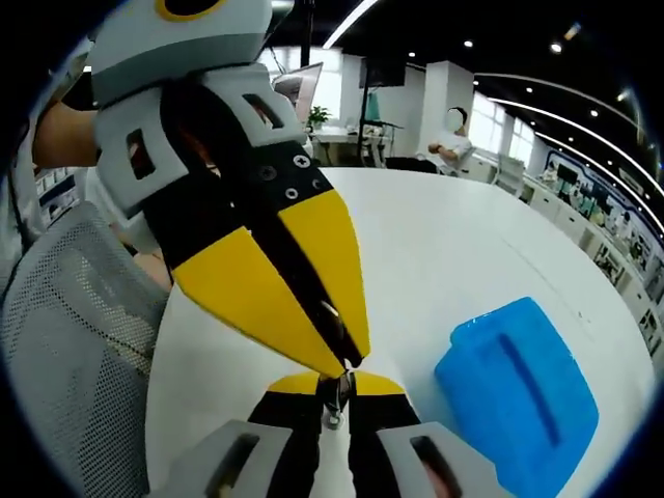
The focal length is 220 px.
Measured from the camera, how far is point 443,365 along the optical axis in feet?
0.449

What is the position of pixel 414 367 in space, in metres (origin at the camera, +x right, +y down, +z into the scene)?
(0.065, 0.085, 0.157)

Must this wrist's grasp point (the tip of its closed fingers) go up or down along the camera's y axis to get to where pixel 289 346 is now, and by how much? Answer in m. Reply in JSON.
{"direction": "up", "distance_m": 0.039}

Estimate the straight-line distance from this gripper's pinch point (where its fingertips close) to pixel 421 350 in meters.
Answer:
0.086

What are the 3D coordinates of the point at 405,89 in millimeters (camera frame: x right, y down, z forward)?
(1291, -3205, 2944)

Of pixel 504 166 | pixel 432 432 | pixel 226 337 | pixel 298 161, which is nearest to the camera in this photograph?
pixel 432 432

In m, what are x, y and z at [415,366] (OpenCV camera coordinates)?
(0.066, 0.085, 0.158)

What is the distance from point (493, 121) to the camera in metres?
3.070

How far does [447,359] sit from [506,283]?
8.08 inches

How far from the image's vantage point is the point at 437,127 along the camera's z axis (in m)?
2.720

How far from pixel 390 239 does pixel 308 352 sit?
0.271 m

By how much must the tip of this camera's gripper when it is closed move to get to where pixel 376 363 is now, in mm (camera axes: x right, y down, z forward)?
(29, 18, 35)

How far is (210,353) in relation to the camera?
153mm

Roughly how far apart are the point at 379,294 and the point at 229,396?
169 millimetres

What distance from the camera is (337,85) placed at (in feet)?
9.754

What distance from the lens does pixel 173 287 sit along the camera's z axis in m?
0.205

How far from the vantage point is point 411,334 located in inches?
7.22

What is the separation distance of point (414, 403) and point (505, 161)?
2860mm

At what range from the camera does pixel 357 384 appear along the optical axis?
0.085 m

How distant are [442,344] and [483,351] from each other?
0.152 feet

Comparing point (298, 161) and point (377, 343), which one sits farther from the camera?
point (377, 343)

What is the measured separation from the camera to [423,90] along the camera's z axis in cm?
293.9

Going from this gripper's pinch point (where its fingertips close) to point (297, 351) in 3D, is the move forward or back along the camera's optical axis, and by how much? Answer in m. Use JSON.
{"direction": "back", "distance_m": 0.067}

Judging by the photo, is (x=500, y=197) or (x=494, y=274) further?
(x=500, y=197)

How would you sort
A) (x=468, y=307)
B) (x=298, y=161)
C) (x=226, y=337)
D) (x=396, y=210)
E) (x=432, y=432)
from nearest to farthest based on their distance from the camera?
(x=432, y=432) < (x=298, y=161) < (x=226, y=337) < (x=468, y=307) < (x=396, y=210)

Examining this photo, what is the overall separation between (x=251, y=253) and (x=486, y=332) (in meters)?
0.200

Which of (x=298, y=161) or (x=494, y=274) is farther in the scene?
(x=494, y=274)
